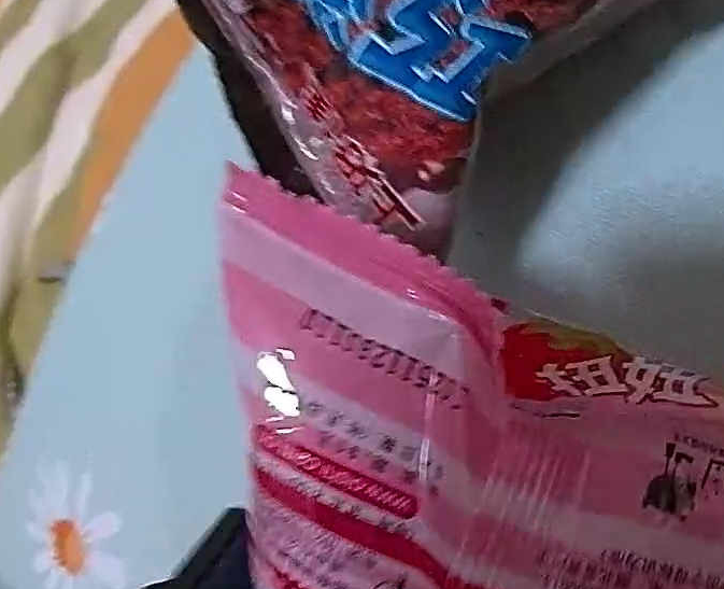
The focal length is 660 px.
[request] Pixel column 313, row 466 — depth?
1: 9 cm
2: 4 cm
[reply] 1
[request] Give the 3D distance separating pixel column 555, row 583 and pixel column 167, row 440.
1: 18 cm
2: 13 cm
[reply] 2
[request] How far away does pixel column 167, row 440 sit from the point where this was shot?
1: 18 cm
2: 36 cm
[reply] 1
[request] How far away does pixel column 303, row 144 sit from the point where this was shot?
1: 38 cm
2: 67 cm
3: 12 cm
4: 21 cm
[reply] 3
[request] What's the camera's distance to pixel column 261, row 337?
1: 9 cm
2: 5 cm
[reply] 1
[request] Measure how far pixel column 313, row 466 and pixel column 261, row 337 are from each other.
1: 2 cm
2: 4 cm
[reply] 1
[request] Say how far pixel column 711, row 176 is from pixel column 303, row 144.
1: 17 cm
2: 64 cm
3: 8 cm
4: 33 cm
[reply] 3
